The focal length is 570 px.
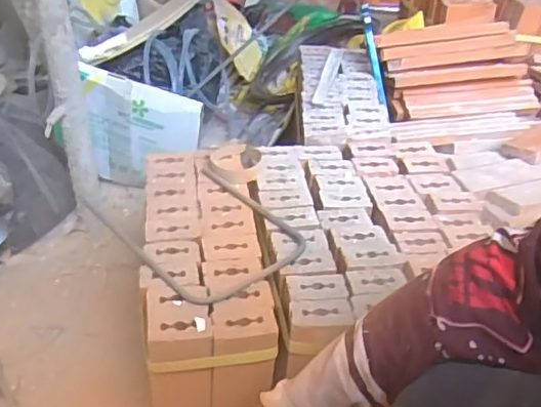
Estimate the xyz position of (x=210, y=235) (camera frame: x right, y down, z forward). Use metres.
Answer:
(-0.069, 0.037, 0.652)

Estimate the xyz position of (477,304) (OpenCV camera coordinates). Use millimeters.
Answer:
(150, 74, 418)

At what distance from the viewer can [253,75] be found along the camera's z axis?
1415mm

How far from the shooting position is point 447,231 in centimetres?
71.6

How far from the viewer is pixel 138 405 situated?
732mm

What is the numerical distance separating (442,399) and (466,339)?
0.155ft

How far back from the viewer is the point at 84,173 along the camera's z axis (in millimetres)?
958

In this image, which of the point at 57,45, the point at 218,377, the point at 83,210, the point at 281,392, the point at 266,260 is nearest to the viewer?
the point at 281,392

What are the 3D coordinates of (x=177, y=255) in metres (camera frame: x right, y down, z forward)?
(-0.102, 0.058, 0.627)

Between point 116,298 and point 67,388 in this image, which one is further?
point 116,298

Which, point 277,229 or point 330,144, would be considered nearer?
point 277,229

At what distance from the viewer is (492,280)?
1.357ft

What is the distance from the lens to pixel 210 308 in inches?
22.32

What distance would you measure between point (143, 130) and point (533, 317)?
2.476 feet

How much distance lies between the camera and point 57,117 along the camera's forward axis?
86.9 centimetres

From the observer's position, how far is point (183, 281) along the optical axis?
598 mm

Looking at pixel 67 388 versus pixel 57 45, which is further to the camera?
pixel 57 45

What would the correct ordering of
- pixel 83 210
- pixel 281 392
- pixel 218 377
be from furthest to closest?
1. pixel 83 210
2. pixel 218 377
3. pixel 281 392

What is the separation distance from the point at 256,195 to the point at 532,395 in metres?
0.417

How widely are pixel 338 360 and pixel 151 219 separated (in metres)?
0.309

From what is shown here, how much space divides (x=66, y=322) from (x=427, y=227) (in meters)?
0.528

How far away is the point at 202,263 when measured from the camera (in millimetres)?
620

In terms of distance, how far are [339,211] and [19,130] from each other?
0.542 metres
